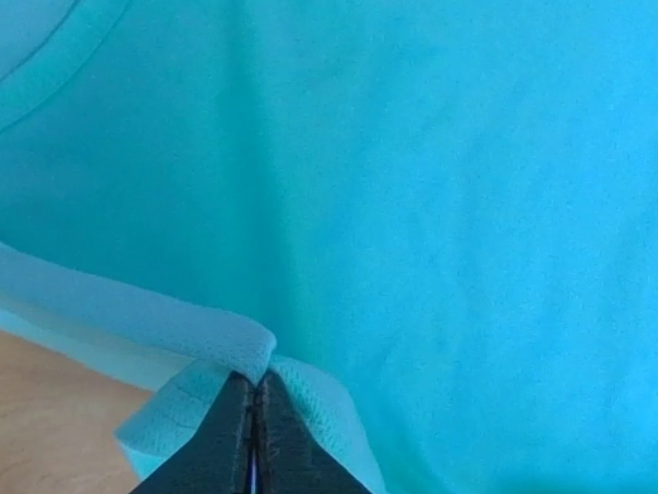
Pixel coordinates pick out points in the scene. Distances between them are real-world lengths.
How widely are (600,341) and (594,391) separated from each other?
2.6 centimetres

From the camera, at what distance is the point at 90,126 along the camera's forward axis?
29.6cm

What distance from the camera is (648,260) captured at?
0.431 meters

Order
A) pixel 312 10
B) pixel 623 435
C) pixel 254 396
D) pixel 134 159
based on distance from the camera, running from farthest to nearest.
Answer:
1. pixel 623 435
2. pixel 312 10
3. pixel 134 159
4. pixel 254 396

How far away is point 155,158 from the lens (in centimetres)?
30.9

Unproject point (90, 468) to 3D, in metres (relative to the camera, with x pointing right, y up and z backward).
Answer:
(-0.097, -0.089, -0.320)

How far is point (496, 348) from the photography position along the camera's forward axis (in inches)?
15.67

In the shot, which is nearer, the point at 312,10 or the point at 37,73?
the point at 37,73

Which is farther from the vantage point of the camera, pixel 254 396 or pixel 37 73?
pixel 37 73

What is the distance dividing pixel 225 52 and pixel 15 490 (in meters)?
0.189

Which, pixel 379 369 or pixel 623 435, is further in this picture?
pixel 623 435

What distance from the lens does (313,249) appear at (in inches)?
13.57

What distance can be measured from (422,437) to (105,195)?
0.616ft

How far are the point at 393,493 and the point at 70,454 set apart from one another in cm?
15.2

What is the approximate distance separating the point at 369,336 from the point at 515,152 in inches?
4.25

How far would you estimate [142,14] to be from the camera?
29.9cm

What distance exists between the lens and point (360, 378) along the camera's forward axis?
1.202 ft

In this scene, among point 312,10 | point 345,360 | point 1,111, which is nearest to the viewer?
point 1,111

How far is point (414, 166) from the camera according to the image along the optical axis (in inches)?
14.22

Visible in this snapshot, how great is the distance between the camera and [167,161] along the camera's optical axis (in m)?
0.311

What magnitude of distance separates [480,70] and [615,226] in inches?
4.42

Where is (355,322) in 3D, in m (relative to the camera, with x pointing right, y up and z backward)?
(0.011, -0.033, -0.360)

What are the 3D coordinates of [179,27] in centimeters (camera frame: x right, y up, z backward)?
(-5.6, 8.2, -30.6)
